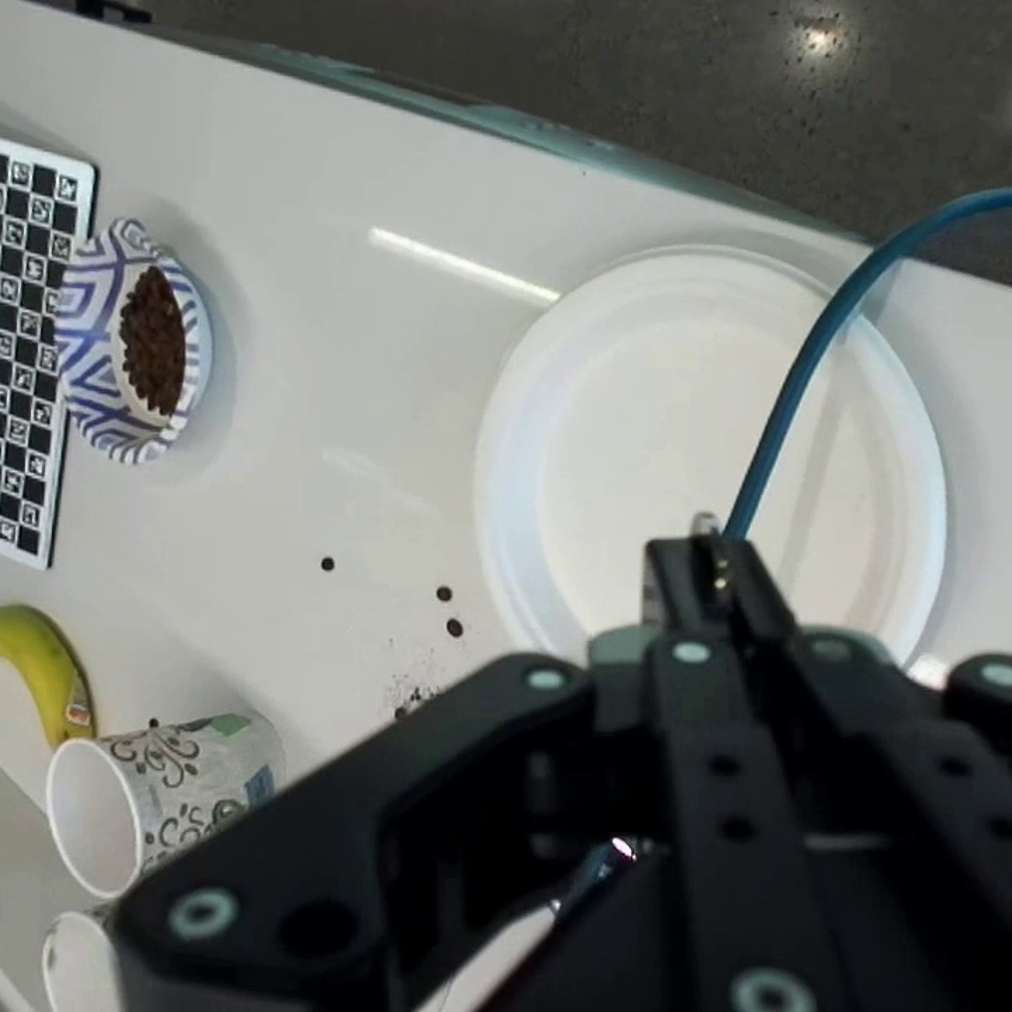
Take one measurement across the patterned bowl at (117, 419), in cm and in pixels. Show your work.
Real span ~ 15.5 cm
Opposite edges: (121, 220), (146, 460)
Apparent span = sqrt((146 - 121)**2 + (460 - 220)**2) = 241 px
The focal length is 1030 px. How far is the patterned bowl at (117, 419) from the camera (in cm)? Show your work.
Depth = focal length * real span / apparent span = 1030 * 15.5 / 241 = 66.2 cm
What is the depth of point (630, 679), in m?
0.131
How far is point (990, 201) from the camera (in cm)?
45.6
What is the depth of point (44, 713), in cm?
76.0
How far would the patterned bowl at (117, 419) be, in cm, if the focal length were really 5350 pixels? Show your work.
Depth = focal length * real span / apparent span = 5350 * 15.5 / 241 = 344.1 cm
